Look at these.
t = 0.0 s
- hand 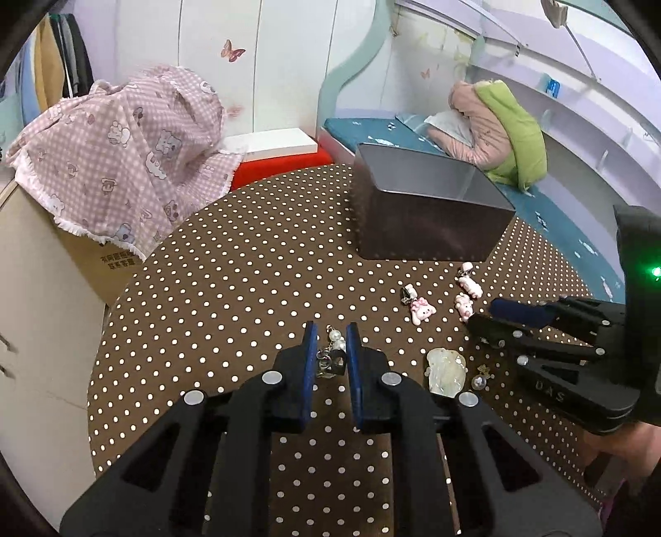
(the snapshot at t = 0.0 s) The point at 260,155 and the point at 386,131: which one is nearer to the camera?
That's the point at 260,155.
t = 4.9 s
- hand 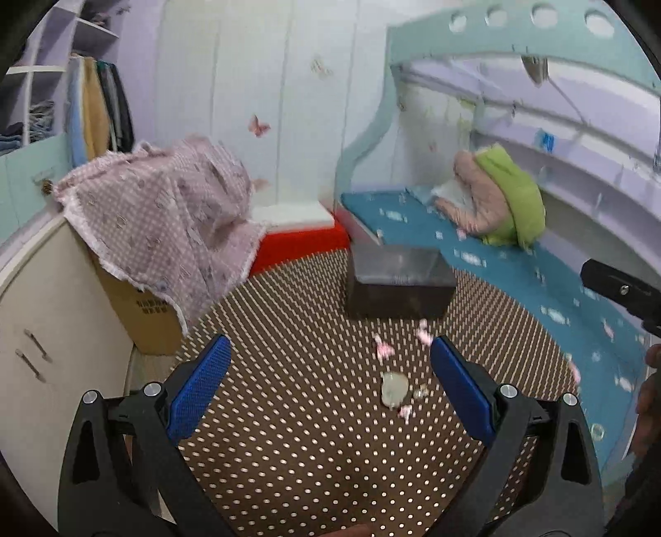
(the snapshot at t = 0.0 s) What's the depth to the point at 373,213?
18.3 cm, roughly.
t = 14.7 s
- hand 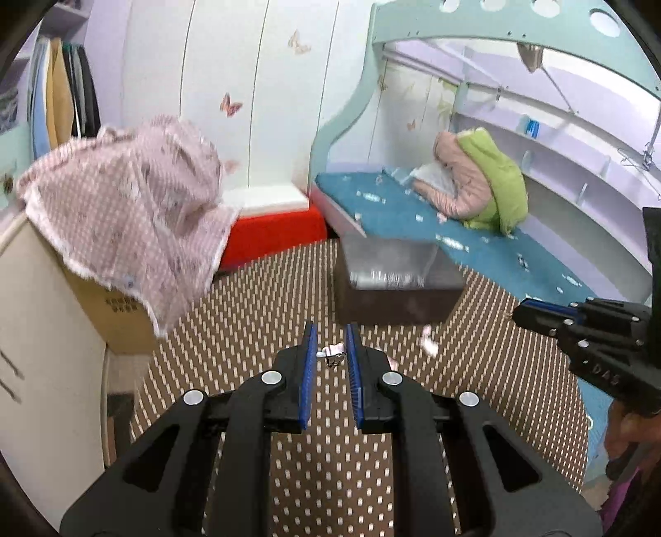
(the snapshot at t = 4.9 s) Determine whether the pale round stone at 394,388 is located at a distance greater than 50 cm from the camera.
No
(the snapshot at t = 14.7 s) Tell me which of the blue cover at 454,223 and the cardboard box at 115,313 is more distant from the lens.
That's the blue cover.
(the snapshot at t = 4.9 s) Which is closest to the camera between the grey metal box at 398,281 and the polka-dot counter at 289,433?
Should be the polka-dot counter.
